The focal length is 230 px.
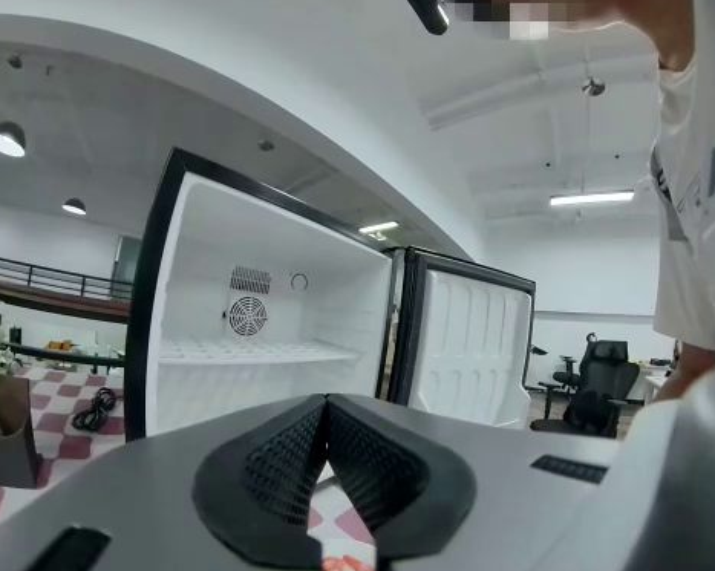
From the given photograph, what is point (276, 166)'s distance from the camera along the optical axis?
2.77 metres

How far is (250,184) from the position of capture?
0.23m

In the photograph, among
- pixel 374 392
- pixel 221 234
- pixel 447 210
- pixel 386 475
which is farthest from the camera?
pixel 447 210

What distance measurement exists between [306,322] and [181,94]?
8.547ft

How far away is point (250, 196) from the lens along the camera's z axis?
0.23 m

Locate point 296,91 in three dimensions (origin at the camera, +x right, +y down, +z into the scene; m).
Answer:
(-0.317, -1.117, 1.056)

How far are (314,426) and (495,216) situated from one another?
16.160 feet

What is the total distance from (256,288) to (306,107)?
1228mm

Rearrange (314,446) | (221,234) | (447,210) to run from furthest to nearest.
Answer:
(447,210) > (221,234) > (314,446)

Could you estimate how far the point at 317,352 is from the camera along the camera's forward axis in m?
0.40

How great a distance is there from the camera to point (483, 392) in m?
0.48

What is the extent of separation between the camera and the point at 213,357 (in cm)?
24.4

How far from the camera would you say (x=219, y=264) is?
1.276 feet

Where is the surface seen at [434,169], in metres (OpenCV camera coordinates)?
(0.885, -1.302, 2.427)

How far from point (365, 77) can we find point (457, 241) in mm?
2115

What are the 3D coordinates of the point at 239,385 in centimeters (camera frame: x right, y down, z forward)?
(-24.4, 21.3, 42.7)

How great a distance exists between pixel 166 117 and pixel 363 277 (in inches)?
115.85

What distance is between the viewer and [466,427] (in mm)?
72

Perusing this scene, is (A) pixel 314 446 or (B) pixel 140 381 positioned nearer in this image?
(A) pixel 314 446

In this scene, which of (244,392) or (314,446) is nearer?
(314,446)

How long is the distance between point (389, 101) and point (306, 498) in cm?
251.8

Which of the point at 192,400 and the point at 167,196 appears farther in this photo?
the point at 192,400

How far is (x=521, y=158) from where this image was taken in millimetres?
2662
